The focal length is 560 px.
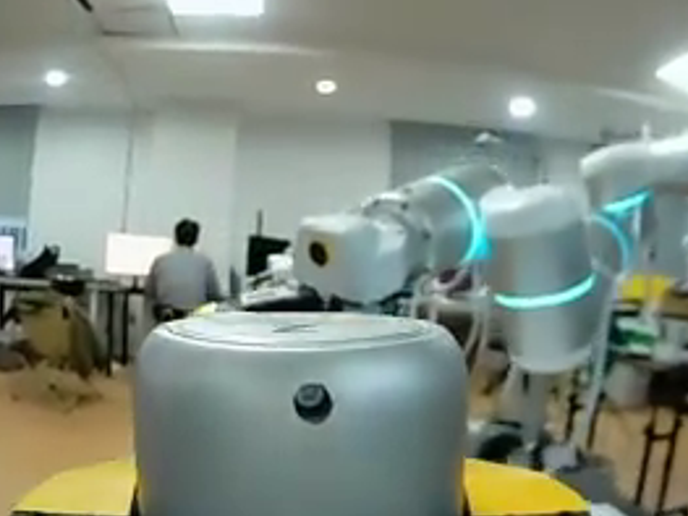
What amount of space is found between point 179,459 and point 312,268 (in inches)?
15.73

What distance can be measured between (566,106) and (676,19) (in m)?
1.773

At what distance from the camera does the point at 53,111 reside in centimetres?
461.8

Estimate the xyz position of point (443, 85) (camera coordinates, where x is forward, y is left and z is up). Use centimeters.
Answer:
(434.5, -82.8, 140.6)

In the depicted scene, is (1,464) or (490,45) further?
(490,45)

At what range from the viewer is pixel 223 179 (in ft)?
16.024

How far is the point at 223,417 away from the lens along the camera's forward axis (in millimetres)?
71

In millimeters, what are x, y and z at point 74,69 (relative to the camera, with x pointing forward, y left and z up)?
(3945, 2186, 1521)

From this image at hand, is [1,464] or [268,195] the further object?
[268,195]

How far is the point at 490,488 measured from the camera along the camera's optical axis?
0.090 meters

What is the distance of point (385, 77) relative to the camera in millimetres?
4219

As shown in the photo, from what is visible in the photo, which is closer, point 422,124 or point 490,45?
point 490,45

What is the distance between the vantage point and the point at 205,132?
4.860 meters

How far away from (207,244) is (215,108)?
1261 millimetres

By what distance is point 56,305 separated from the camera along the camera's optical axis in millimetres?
3160

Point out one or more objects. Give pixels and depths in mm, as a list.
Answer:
- probe [299, 493]: 69 mm

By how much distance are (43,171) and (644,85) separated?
17.926 feet

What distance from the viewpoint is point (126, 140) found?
4739 mm
